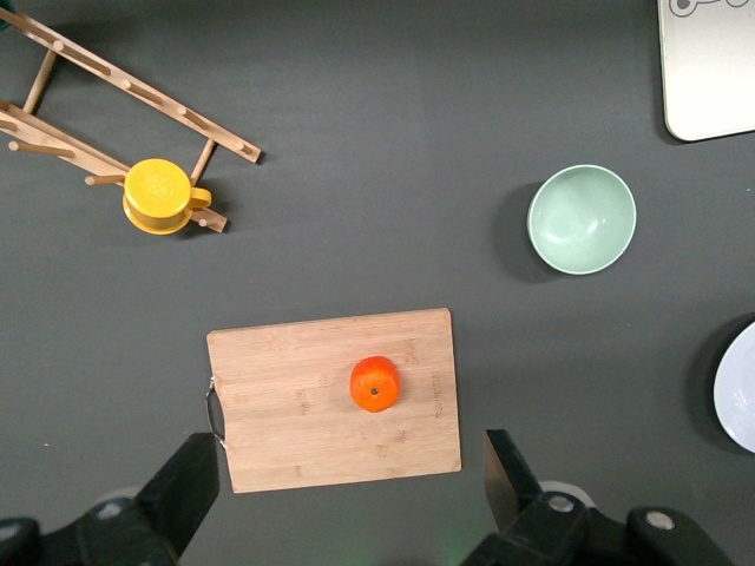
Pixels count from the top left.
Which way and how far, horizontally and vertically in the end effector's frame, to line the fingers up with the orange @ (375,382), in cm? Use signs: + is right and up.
[0.3, -9.1]
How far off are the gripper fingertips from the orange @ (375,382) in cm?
41.1
